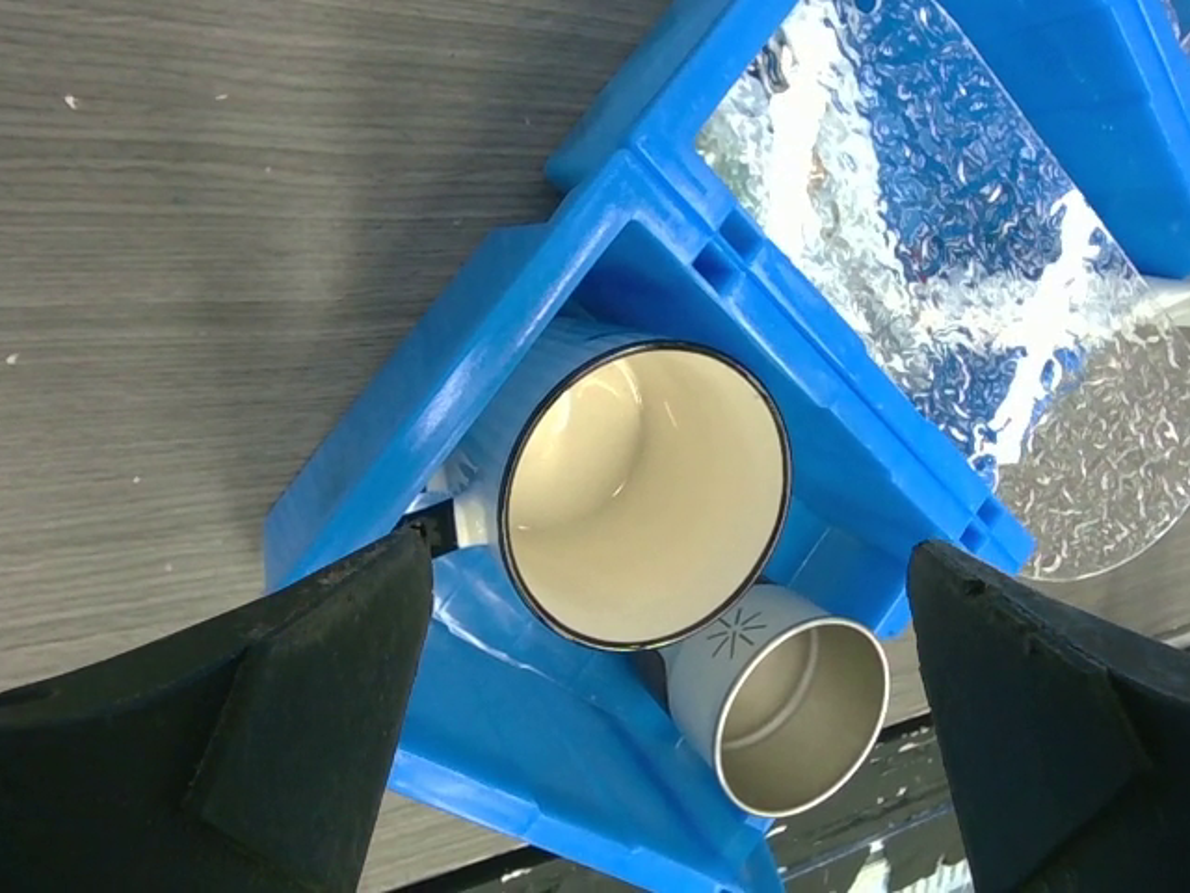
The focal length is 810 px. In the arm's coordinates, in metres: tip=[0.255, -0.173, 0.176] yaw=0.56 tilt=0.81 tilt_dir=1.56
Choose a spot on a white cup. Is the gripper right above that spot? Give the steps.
White cup: pixel (793, 717)
Where the gripper would land: (449, 419)
Error right in the image ≈ 0.114 m
Error up in the image ≈ -0.122 m
Image right, in the arm's axes = (cos(yaw), sin(yaw)) = (cos(0.56), sin(0.56)) = (0.847, 0.531)
Image up, in the arm's axes = (-sin(yaw), cos(yaw)) = (-0.531, 0.847)
Move = error right × image right + error up × image up = 0.114 × (0.847, 0.531) + (-0.122) × (-0.531, 0.847) = (0.161, -0.043) m
New position = tip + move = (0.255, -0.173) + (0.161, -0.043) = (0.416, -0.216) m
Distance to move = √(0.161² + (-0.043)²) = 0.167 m
Lined up (within 0.02 m)? 0.167 ≥ 0.02, so no
